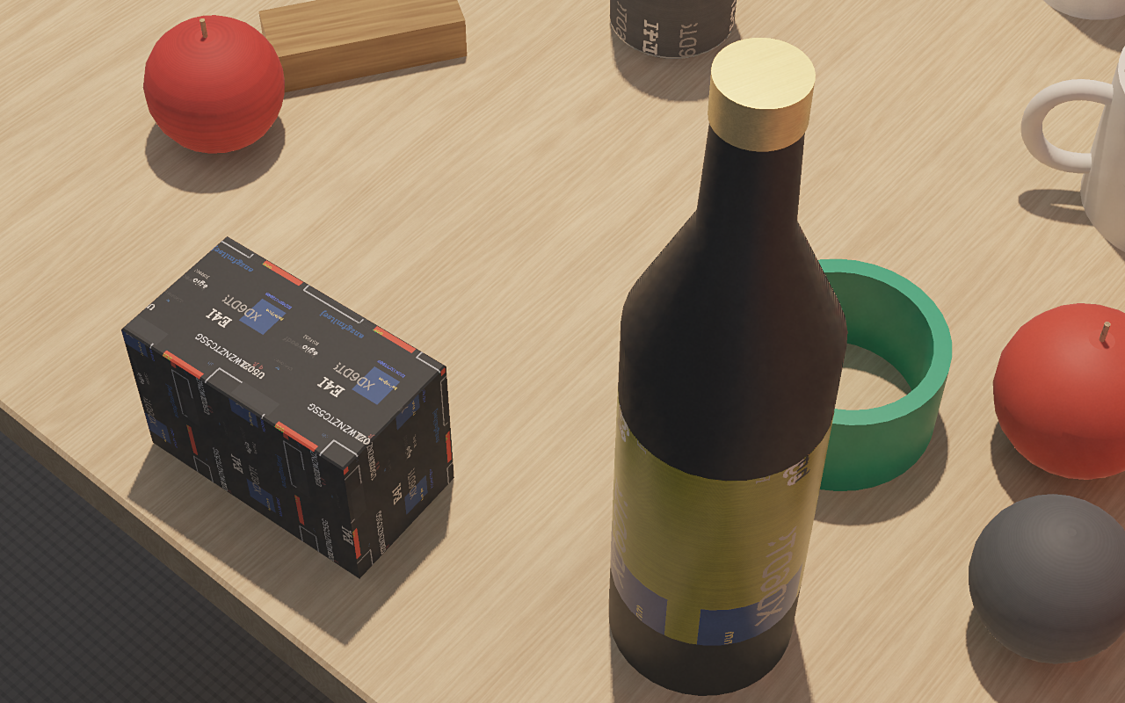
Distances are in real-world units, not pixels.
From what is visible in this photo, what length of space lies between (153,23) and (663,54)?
27.1 centimetres

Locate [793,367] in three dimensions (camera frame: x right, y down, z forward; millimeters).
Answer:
(74, 5, 610)

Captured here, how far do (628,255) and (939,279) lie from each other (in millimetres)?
147

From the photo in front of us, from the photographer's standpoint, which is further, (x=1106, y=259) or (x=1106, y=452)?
(x=1106, y=259)

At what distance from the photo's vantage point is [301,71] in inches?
38.09

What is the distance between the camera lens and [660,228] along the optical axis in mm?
917

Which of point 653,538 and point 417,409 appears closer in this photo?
point 653,538

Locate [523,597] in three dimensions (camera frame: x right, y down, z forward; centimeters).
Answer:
(-1.6, 10.2, 78.8)

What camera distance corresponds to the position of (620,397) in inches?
25.94

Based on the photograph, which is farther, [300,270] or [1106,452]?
[300,270]

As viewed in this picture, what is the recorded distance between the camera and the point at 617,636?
0.77m

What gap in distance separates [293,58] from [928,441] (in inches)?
14.66

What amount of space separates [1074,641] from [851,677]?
0.295ft

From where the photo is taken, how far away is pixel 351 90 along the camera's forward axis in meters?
0.98

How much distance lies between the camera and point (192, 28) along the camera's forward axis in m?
0.91

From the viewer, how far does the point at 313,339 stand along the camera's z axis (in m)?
0.77

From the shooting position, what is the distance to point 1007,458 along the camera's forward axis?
833mm
